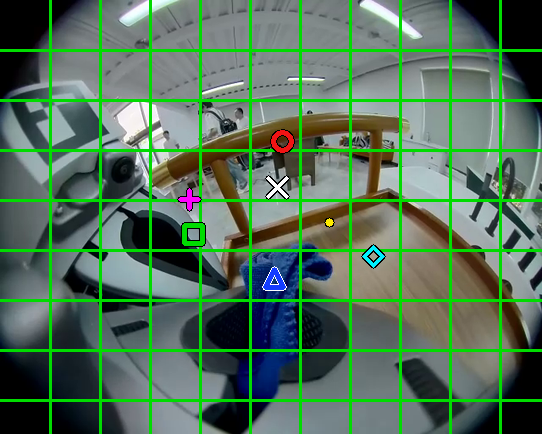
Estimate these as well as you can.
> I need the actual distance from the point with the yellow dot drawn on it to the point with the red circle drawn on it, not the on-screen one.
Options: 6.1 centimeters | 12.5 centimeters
12.5 centimeters
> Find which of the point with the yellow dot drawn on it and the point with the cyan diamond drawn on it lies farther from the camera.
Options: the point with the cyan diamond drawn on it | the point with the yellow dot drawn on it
the point with the yellow dot drawn on it
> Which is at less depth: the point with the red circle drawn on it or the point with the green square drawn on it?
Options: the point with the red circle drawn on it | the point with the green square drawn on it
the point with the green square drawn on it
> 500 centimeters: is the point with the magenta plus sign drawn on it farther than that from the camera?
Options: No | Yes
No
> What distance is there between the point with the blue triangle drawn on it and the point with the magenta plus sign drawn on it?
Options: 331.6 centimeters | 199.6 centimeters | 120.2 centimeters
331.6 centimeters
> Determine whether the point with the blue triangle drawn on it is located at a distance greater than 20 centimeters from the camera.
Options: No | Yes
No
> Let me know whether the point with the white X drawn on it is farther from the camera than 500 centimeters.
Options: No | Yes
No
